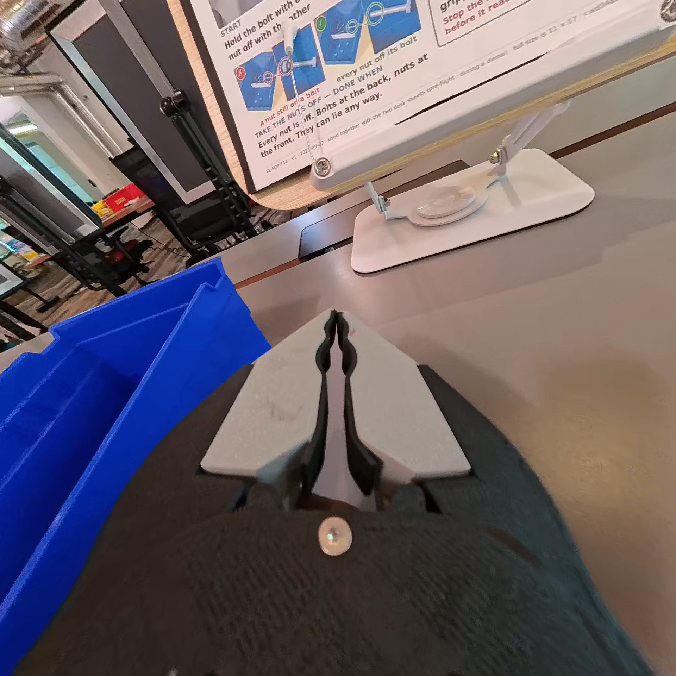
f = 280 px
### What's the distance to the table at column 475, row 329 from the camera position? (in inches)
8.1 inches.

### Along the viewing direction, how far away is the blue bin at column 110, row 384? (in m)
0.306 meters.

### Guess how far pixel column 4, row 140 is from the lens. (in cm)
56.4 centimeters.

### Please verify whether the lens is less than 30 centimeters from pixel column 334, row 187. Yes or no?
Yes.

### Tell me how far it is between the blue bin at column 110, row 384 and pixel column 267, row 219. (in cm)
315.5 centimeters.

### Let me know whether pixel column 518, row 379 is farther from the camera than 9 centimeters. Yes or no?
Yes.

